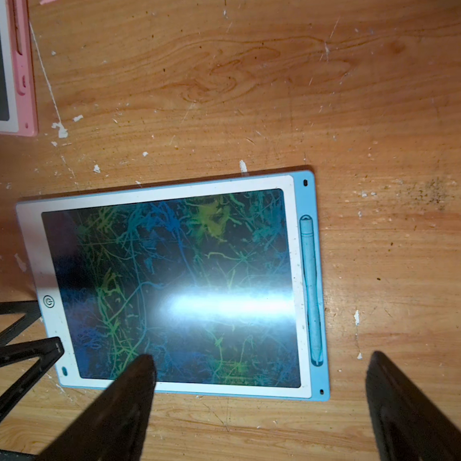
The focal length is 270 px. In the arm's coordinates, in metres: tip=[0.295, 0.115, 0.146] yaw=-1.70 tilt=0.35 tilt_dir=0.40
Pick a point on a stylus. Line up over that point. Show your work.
Stylus: pixel (306, 222)
Spot straight below the gripper: (293, 255)
Gap right in the picture ≈ 0.010 m
Gap up in the picture ≈ 0.026 m
Picture right, in the arm's axes = (cos(yaw), sin(yaw)) = (cos(-1.70), sin(-1.70)) = (-0.129, -0.992)
Picture up, in the arm's axes = (-sin(yaw), cos(yaw)) = (0.992, -0.129)
Move = gap right × picture right + gap up × picture up = 0.010 × (-0.129, -0.992) + 0.026 × (0.992, -0.129) = (0.025, -0.013) m
Target = tip + move = (0.295, 0.115) + (0.025, -0.013) = (0.320, 0.102) m
Distance to move = √(0.025² + (-0.013)²) = 0.028 m
Lined up before moving (within 0.02 m)? 0.028 ≥ 0.02, so no
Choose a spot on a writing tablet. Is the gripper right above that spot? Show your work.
Writing tablet: pixel (180, 272)
Spot straight below the gripper: (293, 255)
Gap right in the picture ≈ -0.101 m
Gap up in the picture ≈ -0.022 m
Picture right, in the arm's axes = (cos(yaw), sin(yaw)) = (cos(-1.70), sin(-1.70)) = (-0.129, -0.992)
Picture up, in the arm's axes = (-sin(yaw), cos(yaw)) = (0.992, -0.129)
Move = gap right × picture right + gap up × picture up = -0.101 × (-0.129, -0.992) + (-0.022) × (0.992, -0.129) = (-0.009, 0.103) m
Target = tip + move = (0.295, 0.115) + (-0.009, 0.103) = (0.286, 0.218) m
Distance to move = √((-0.009)² + 0.103²) = 0.103 m
Lined up (within 0.02 m)? 0.103 ≥ 0.02, so no
